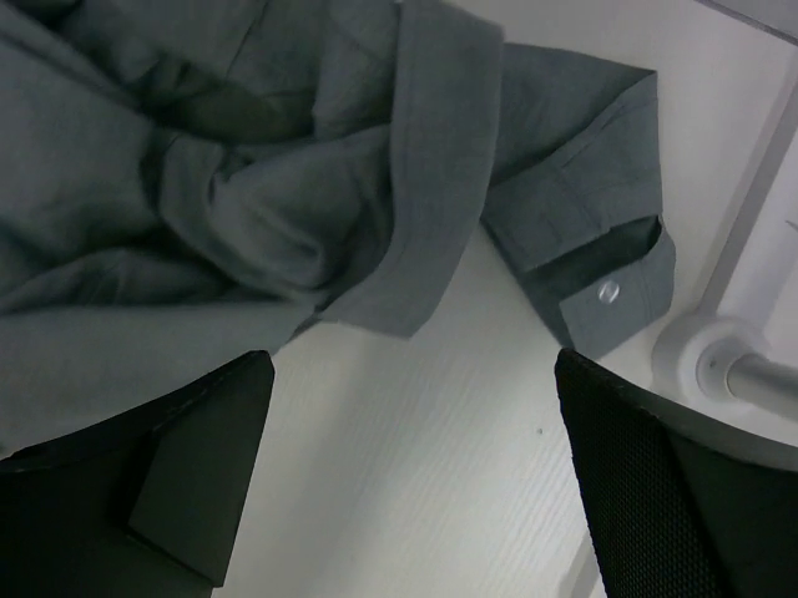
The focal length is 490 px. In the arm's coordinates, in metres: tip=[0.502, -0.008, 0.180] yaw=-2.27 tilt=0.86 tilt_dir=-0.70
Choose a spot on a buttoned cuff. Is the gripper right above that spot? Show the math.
Buttoned cuff: at (587, 248)
Going straight down, the gripper lands at: (409, 338)
Offset right in the picture ≈ 0.093 m
Offset up in the picture ≈ 0.045 m
Picture right, in the arm's axes = (cos(yaw), sin(yaw)) = (cos(-2.27), sin(-2.27)) = (-0.644, -0.765)
Picture up, in the arm's axes = (-sin(yaw), cos(yaw)) = (0.765, -0.644)
Move = offset right × picture right + offset up × picture up = 0.093 × (-0.644, -0.765) + 0.045 × (0.765, -0.644) = (-0.025, -0.100) m
New position = tip + move = (0.502, -0.008) + (-0.025, -0.100) = (0.477, -0.108) m
Length of the move = √((-0.025)² + (-0.100)²) = 0.103 m
Lined up (within 0.02 m)? 0.103 ≥ 0.02, so no
